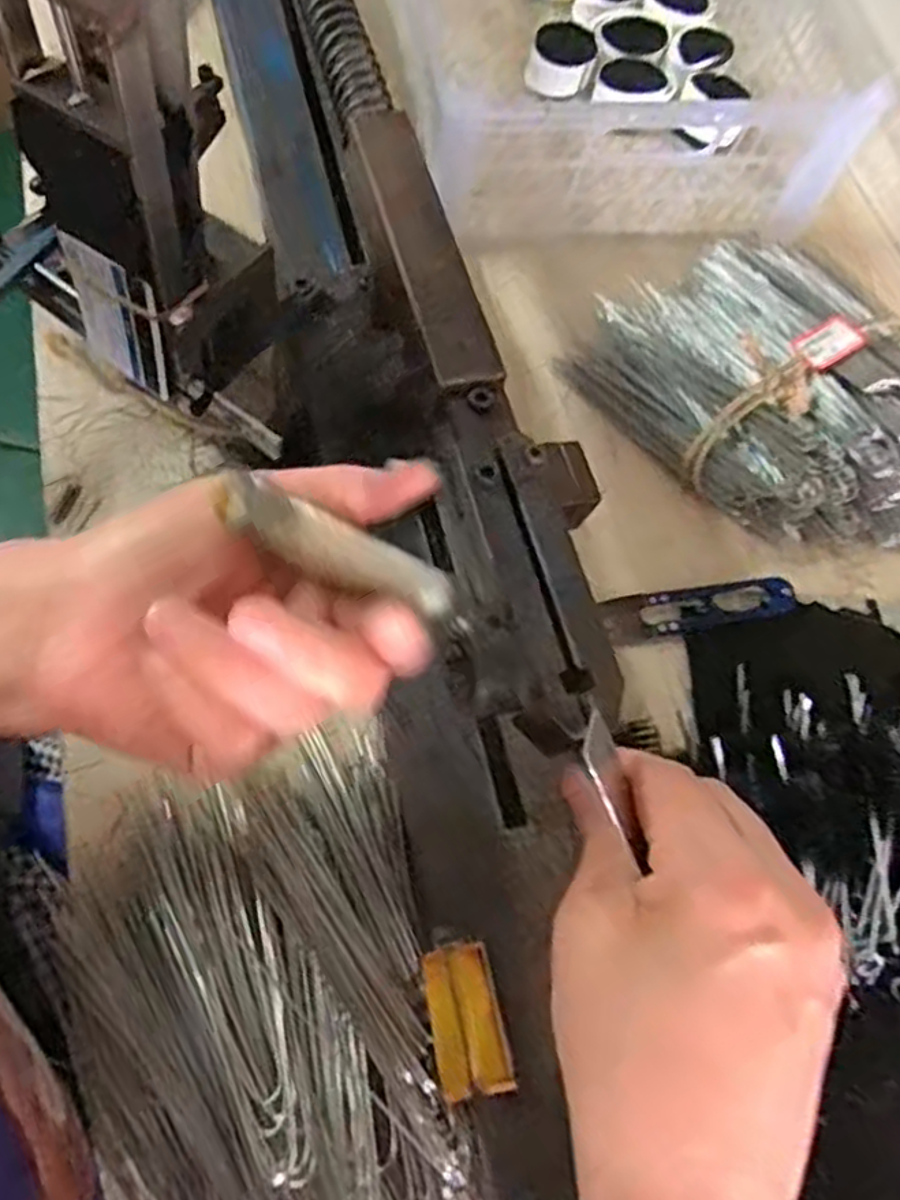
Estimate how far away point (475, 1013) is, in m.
0.333
